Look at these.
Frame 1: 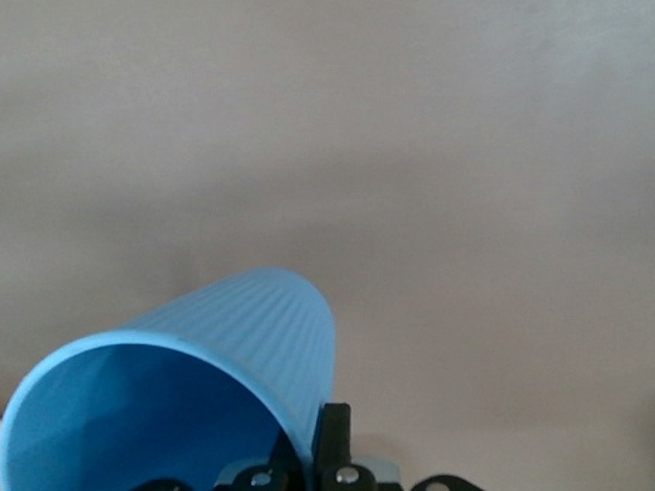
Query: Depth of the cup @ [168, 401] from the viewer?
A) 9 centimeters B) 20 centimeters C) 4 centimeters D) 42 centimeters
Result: B
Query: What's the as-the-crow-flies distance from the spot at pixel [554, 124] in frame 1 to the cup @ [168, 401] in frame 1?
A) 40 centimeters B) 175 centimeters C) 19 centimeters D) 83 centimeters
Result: A
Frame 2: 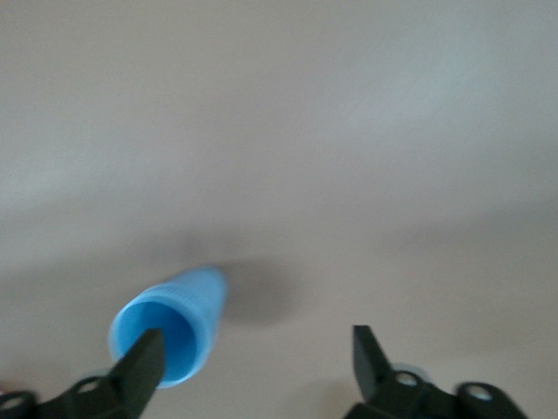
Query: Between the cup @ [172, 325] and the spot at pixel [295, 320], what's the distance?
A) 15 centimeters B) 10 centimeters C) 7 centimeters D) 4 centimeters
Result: A
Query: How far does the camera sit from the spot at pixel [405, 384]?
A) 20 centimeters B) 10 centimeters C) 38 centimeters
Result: B
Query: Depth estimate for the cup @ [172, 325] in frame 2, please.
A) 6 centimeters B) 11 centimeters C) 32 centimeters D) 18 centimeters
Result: C
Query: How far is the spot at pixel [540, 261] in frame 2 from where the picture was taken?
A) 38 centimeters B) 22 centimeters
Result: A
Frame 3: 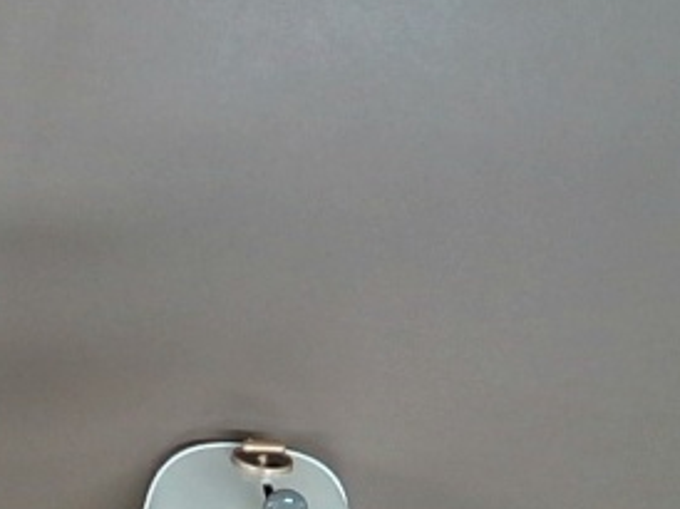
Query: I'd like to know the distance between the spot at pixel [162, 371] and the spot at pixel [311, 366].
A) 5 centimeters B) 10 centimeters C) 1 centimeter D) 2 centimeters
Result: B
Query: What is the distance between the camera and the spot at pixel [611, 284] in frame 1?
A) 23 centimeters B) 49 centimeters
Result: B
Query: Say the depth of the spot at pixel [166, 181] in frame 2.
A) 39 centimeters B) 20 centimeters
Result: A
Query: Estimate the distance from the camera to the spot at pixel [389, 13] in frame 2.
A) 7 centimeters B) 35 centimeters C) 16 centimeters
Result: B
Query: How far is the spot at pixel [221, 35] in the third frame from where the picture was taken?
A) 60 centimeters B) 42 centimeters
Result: A
